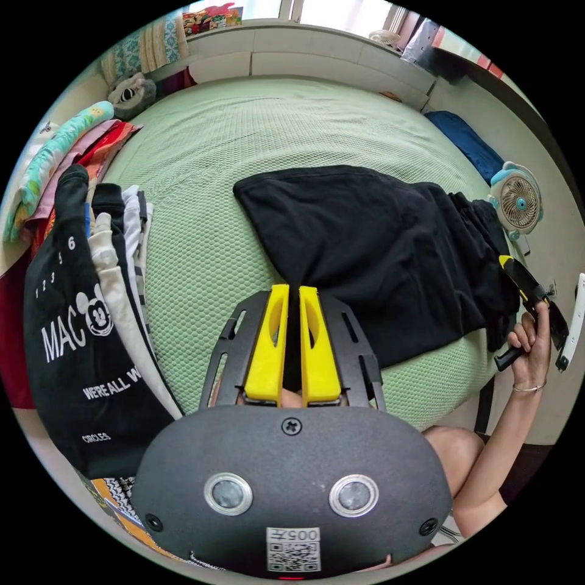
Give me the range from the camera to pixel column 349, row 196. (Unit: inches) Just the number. 11
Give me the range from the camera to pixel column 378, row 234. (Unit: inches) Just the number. 10
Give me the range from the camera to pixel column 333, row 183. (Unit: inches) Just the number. 11
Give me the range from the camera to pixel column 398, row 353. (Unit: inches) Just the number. 10
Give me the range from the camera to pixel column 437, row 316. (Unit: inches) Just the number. 10
